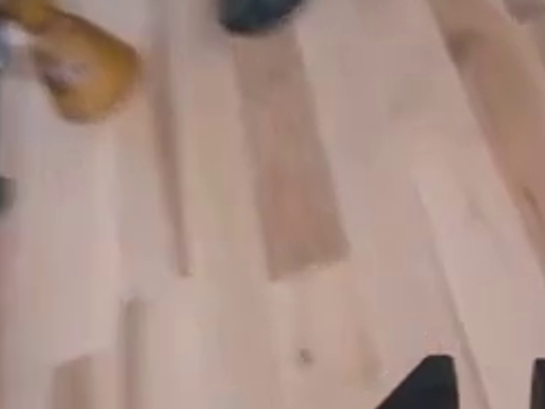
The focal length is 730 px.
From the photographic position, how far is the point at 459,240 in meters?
0.35

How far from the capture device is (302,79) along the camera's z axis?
1.535 feet

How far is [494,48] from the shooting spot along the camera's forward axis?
0.41m

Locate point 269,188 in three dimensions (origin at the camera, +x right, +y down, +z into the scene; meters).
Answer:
(0.000, -0.008, 0.426)

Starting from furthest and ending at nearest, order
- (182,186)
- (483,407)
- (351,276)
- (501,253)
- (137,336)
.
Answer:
(182,186) > (137,336) > (351,276) > (501,253) > (483,407)

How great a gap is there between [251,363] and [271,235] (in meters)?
0.07

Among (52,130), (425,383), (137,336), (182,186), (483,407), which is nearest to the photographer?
(425,383)

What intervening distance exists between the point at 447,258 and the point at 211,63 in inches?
9.41

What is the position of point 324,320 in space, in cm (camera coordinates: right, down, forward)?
(2.7, 5.8, 36.0)

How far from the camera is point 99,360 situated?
1.333 ft

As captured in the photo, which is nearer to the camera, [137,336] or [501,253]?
[501,253]

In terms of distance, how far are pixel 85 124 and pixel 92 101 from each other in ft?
0.05

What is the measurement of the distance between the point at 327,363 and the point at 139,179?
0.19 meters

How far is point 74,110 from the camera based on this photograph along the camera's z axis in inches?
21.04

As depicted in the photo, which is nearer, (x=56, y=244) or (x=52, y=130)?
(x=56, y=244)

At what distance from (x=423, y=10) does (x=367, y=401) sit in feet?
0.84

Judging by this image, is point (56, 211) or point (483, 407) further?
point (56, 211)

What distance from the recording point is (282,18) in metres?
0.51

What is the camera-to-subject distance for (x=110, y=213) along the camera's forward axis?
470 millimetres

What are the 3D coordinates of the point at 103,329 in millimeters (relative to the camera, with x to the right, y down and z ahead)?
(-89, 69, 418)

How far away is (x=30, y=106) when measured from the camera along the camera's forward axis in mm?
570

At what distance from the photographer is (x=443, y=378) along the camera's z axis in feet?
0.30

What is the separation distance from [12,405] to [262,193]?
0.572 ft
